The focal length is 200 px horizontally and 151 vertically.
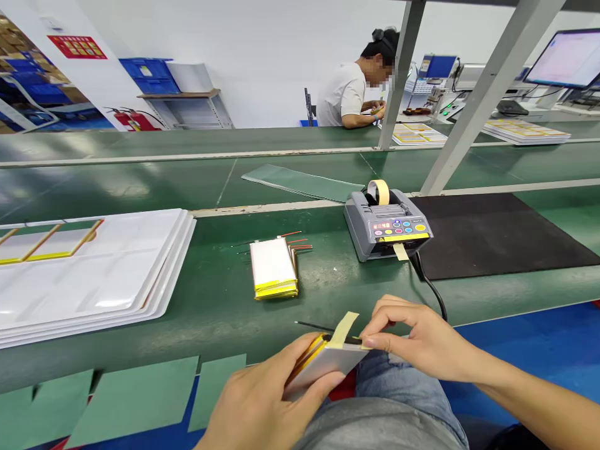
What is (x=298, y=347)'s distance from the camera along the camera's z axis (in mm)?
176

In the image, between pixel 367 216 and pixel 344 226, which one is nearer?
pixel 367 216

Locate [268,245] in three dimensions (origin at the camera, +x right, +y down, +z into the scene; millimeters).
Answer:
(-55, 51, 386)

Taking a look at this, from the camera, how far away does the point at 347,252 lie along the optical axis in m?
0.421

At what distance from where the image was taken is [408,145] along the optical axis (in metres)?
0.855

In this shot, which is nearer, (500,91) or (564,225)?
(500,91)

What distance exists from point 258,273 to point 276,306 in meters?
0.094

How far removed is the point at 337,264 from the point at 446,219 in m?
0.338

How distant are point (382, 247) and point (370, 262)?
0.090 m

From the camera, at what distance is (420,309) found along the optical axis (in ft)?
0.583

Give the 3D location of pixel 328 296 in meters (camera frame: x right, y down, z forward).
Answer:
(0.053, 0.174, 0.359)

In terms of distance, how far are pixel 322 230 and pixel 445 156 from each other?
390mm

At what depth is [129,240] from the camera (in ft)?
1.560

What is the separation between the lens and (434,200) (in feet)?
1.739

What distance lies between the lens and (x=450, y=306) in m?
0.305

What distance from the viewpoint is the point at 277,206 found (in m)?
0.584

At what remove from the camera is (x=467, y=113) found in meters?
0.332

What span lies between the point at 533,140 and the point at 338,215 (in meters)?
1.261

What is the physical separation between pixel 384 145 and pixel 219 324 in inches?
38.08

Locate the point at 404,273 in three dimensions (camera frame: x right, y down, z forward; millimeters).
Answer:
(213, 134, 369)
